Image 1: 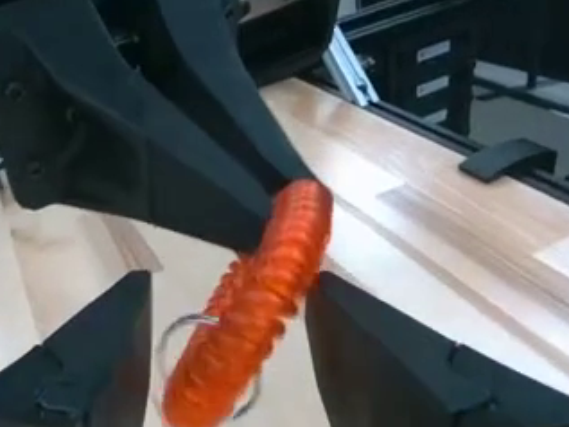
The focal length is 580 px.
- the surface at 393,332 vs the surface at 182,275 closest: the surface at 393,332
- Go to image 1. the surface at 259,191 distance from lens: 125 mm
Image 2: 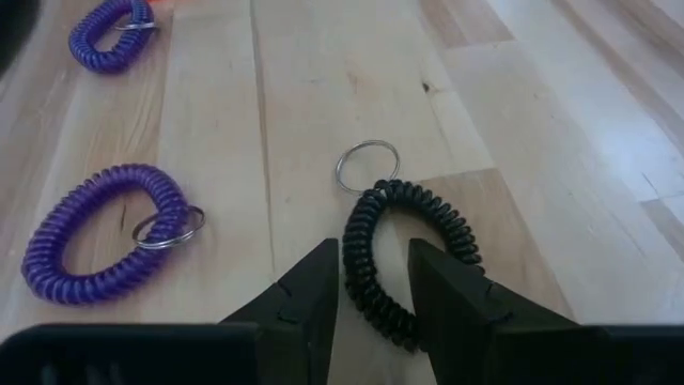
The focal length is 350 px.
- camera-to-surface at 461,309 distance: 70 mm
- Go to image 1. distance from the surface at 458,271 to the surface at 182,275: 162 mm
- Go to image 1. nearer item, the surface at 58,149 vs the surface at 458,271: the surface at 58,149
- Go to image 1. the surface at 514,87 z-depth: 2462 mm
